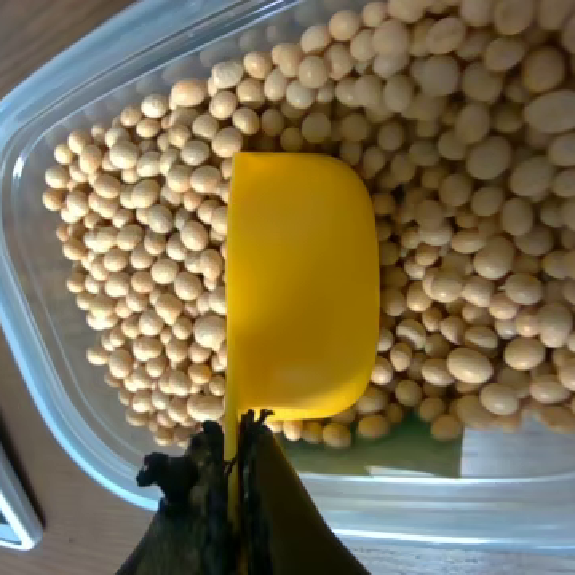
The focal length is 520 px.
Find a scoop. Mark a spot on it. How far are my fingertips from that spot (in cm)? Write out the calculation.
Where the fingertips would meet: at (215, 475), depth: about 9.5 cm
Scoop: at (302, 256), depth: about 10.2 cm
Forward = object depth - fingertip depth = 10.2 - 9.5 = 0.7 cm
Right of the fingertips: about 1.7 cm
Down from the fingertips: about -4.0 cm
Distance = sqrt(forward^2 + right^2 + down^2) = sqrt(0.7^2 + 1.7^2 + (-4.0)^2) = 4.4 cm
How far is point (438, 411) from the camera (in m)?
0.118
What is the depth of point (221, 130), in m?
0.125
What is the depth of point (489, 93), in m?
0.093
